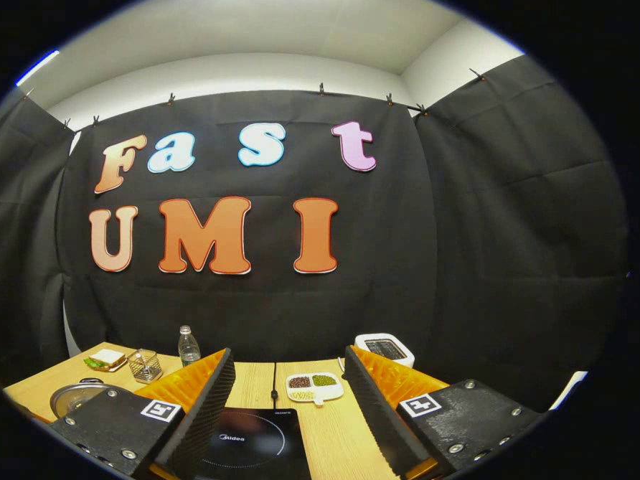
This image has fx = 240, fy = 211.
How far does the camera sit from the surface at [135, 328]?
68.8 centimetres

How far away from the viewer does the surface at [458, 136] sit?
84.7 centimetres

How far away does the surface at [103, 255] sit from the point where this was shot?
67.2 centimetres

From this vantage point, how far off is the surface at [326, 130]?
93.8 centimetres

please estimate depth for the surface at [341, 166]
92.6 centimetres

